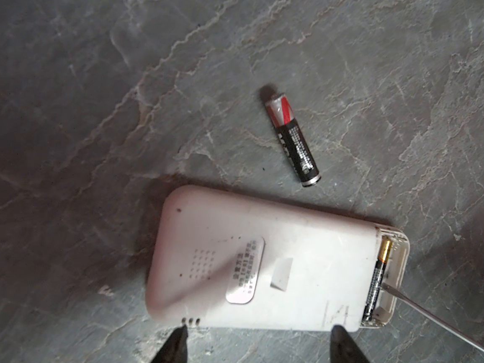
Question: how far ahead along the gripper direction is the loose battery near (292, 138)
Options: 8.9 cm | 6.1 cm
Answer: 6.1 cm

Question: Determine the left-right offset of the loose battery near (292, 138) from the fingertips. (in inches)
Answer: Right 0.7 in

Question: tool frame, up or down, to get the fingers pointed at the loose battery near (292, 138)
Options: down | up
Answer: up

